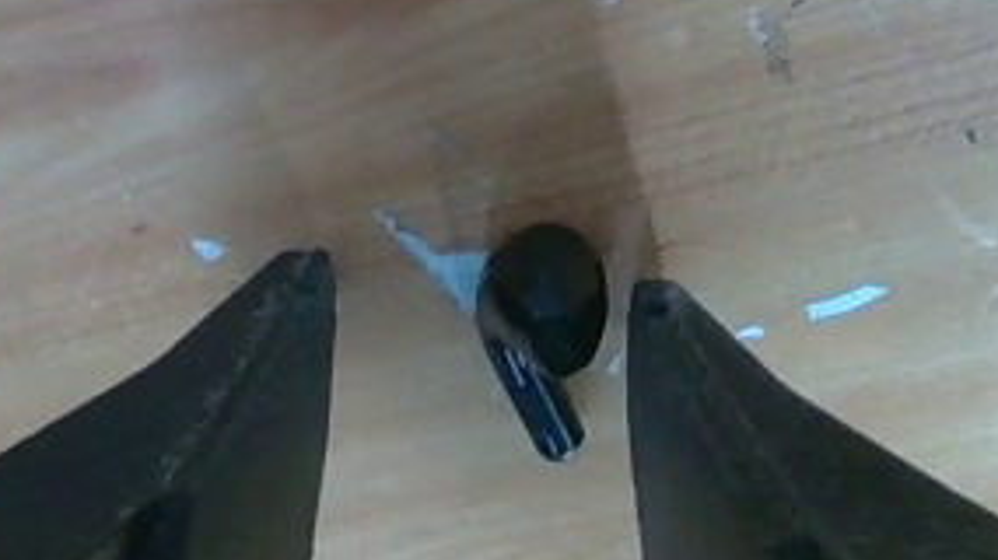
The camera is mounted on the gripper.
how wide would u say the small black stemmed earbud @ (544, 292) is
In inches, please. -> Best guess: 0.5 inches.
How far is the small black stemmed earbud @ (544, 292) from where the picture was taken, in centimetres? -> Its depth is about 14.4 centimetres.
